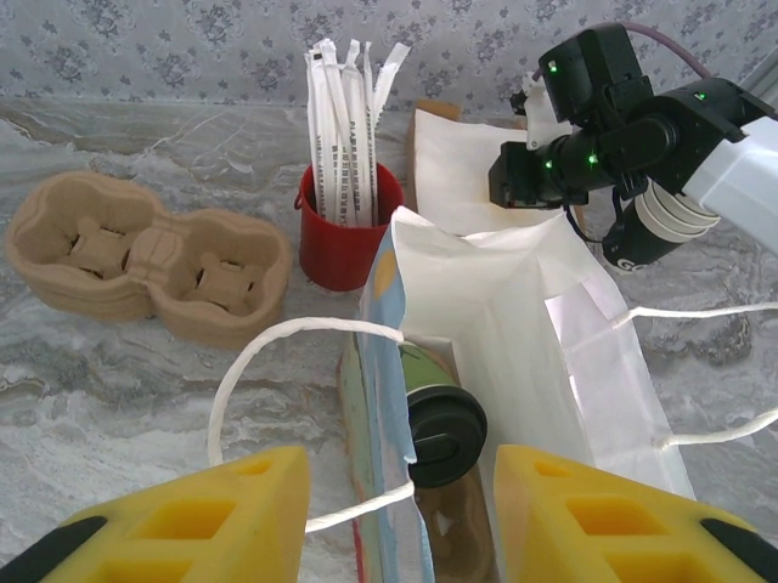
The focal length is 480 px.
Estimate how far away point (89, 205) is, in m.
0.41
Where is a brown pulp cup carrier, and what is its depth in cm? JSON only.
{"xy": [92, 242], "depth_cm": 41.7}
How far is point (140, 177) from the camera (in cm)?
54.5
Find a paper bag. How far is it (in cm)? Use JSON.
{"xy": [523, 304], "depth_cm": 33.3}
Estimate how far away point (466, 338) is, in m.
0.43
